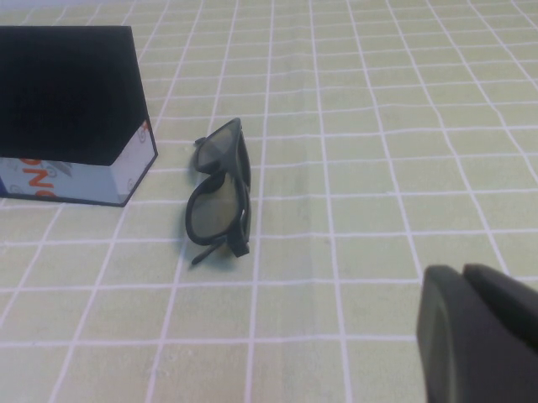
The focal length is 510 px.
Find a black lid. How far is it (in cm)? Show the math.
Location: (73, 107)
Opposite edges: (73, 27), (73, 162)
Apparent size = 162 - 27 = 135 px
Real size ≈ 9.4 cm
Depth = focal length × real size / apparent size = 510 × 9.4 / 135 = 35.5 cm
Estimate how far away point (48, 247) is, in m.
0.35
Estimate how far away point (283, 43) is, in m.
0.60
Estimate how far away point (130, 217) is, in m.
0.37
